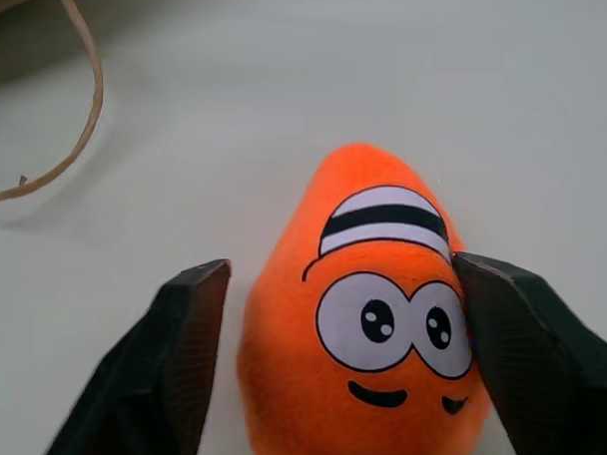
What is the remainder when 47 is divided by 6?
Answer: The remainder is 5.
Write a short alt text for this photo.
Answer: An orange toy with a smiling cartoon face sits between two dark gripper fingers over a pale surface.
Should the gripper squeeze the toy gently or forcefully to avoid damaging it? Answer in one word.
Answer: Gently
At what distance from the camera does the orange plush toy located at <373, 347> appear? Round it.
Answer: about 0.08 m
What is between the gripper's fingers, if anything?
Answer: An orange toy with a cartoon face
Depth comparison between the surface at <290, 223> and the surface at <323, 416>: which is farther?
Answer: the surface at <290, 223>
distance from camera to the surface at <547, 334>? Round it.
Answer: about 0.06 m
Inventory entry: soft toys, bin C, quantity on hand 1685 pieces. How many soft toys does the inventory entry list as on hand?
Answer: The entry lists 1685 pieces on hand.
